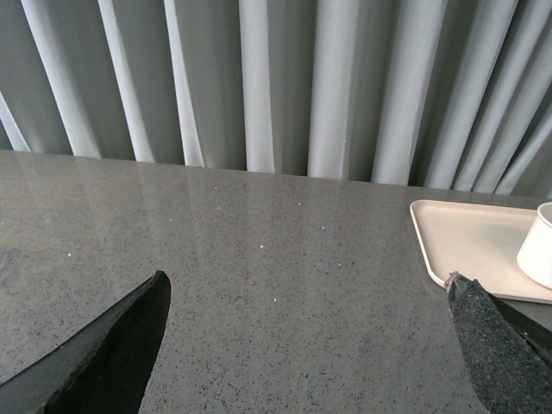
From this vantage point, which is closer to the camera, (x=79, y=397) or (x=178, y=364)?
(x=79, y=397)

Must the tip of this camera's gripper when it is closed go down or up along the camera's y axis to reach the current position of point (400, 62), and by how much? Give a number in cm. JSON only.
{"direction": "up", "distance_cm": 26.6}

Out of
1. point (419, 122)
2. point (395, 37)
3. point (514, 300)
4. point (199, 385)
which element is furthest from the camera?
point (419, 122)

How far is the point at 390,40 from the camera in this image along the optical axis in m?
0.562

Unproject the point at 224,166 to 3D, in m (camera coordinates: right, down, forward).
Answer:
(-0.111, -0.102, 0.760)

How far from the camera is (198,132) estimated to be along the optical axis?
68.4 centimetres

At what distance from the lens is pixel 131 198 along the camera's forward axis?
0.633 metres

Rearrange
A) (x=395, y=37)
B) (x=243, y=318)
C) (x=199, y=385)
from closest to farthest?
(x=199, y=385), (x=243, y=318), (x=395, y=37)

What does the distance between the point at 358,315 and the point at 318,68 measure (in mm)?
409

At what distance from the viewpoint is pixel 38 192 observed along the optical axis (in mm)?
651

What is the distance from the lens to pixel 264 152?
70.0 centimetres

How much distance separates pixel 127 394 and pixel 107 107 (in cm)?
79.1

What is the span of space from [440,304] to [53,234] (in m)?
0.567

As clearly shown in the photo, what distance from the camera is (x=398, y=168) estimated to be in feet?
2.201

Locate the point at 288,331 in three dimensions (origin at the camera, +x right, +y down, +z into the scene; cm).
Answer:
(1.5, 13.2, 37.9)

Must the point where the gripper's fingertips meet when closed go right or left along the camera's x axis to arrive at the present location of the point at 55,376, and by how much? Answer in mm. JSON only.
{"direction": "left", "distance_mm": 48}

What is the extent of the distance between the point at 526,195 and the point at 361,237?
0.394m

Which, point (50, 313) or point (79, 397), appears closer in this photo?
point (79, 397)

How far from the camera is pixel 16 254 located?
0.490m

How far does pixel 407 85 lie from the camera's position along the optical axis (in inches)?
22.56

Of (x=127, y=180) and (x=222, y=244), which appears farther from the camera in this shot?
(x=127, y=180)

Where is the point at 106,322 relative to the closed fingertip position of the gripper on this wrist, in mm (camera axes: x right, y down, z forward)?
(-46, 3, -27)

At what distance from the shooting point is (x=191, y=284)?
44.1cm

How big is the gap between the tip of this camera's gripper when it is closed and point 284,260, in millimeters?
385

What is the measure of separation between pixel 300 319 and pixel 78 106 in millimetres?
645

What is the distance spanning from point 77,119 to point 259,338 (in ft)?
2.114

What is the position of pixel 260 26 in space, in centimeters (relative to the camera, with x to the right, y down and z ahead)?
(-2.3, -29.8, 54.8)
